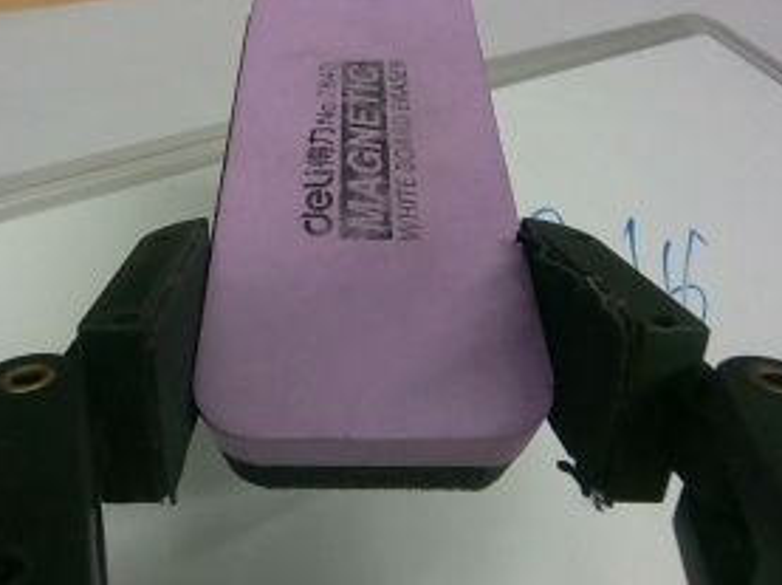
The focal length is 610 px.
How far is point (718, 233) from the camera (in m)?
0.233
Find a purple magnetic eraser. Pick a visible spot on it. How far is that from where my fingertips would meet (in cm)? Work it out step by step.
Where the fingertips would meet: pixel (360, 281), depth ≈ 11.2 cm
Purple magnetic eraser: pixel (374, 365), depth ≈ 8.0 cm
Forward = object depth − fingertip depth = 8.0 − 11.2 = -3.2 cm
Right of the fingertips ≈ -0.1 cm
Down from the fingertips ≈ 0.9 cm
Straight-line distance = √(forward² + right² + down²) = √((-3.2)² + (-0.1)² + 0.9²) = 3.3 cm
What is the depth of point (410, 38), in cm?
11.7
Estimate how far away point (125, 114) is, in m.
0.234
